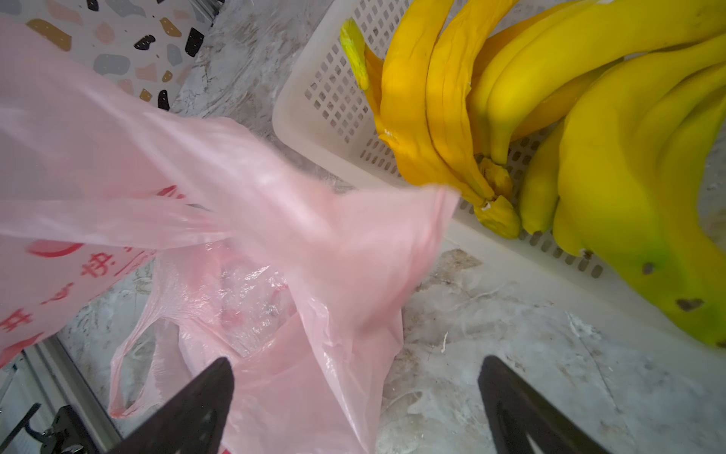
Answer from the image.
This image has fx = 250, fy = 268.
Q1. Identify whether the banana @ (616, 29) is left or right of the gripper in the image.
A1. Right

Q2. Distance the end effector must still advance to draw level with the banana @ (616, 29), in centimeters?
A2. About 13.0 cm

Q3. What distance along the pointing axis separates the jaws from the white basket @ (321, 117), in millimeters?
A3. About 228 mm

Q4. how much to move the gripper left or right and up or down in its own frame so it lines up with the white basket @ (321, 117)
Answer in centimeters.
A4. 4.1 cm left; 6.3 cm up

